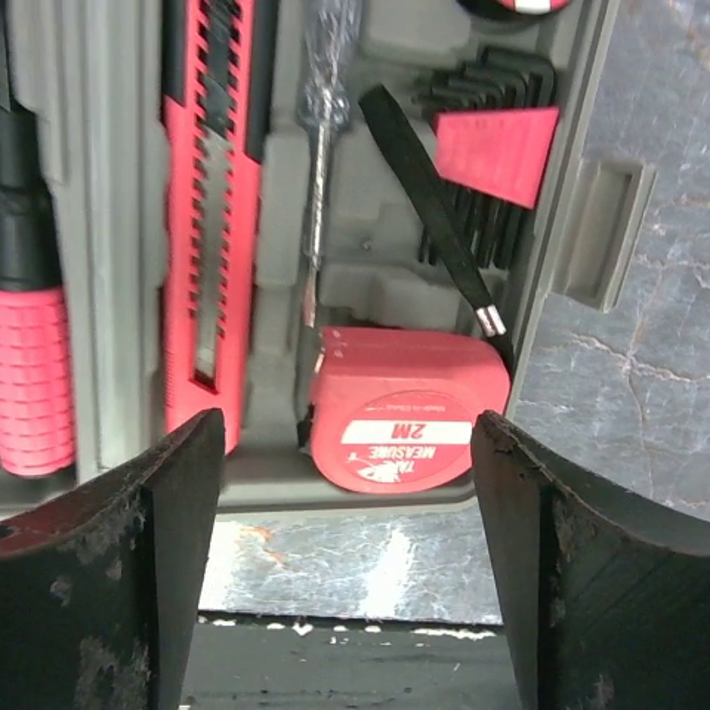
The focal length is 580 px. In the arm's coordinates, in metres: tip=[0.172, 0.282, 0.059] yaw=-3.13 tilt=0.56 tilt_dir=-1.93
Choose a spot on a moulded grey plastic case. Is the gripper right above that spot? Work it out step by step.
Moulded grey plastic case: pixel (86, 55)
Going straight down, the gripper lands at: (334, 399)
Gap right in the picture: about -0.054 m
Gap up in the picture: about 0.087 m
Picture right, in the arm's axes = (cos(yaw), sin(yaw)) = (cos(-3.13), sin(-3.13)) = (-1.000, -0.012)
Picture up, in the arm's axes = (-sin(yaw), cos(yaw)) = (0.012, -1.000)
Move = gap right * picture right + gap up * picture up = -0.054 * (-1.000, -0.012) + 0.087 * (0.012, -1.000) = (0.055, -0.086) m
Target = tip + move = (0.172, 0.282) + (0.055, -0.086) = (0.227, 0.196) m
Length of the move = sqrt(0.055^2 + (-0.086)^2) = 0.102 m
Lined up (within 0.02 m)? 0.102 >= 0.02, so no
